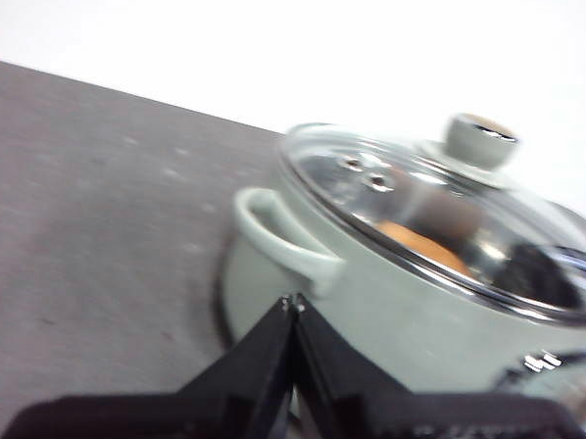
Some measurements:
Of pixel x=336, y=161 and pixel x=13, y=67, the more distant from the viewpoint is pixel x=13, y=67.
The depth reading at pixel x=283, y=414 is 11 cm.
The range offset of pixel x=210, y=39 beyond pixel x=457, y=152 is 43 cm.
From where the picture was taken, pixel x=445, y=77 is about 85 cm away.
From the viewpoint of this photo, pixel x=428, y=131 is 91 cm away.
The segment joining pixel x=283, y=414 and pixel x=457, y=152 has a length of 23 cm.
